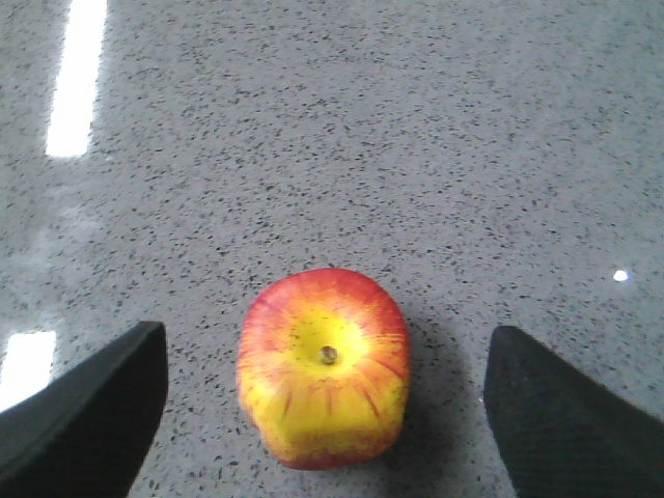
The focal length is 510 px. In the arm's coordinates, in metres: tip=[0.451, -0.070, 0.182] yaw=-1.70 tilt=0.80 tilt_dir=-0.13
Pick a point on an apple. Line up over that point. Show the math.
Apple: pixel (324, 357)
Where the gripper would land: (325, 391)
Error right in the image ≈ 0.000 m
Error up in the image ≈ 0.011 m
Image right, in the arm's axes = (cos(yaw), sin(yaw)) = (cos(-1.70), sin(-1.70)) = (-0.129, -0.992)
Image up, in the arm's axes = (-sin(yaw), cos(yaw)) = (0.992, -0.129)
Move = error right × image right + error up × image up = 0.000 × (-0.129, -0.992) + 0.011 × (0.992, -0.129) = (0.011, -0.001) m
New position = tip + move = (0.451, -0.070) + (0.011, -0.001) = (0.462, -0.071) m
Length of the move = √(0.011² + (-0.001)²) = 0.011 m
Lined up to begin with (within 0.02 m)? 0.011 < 0.02, so yes
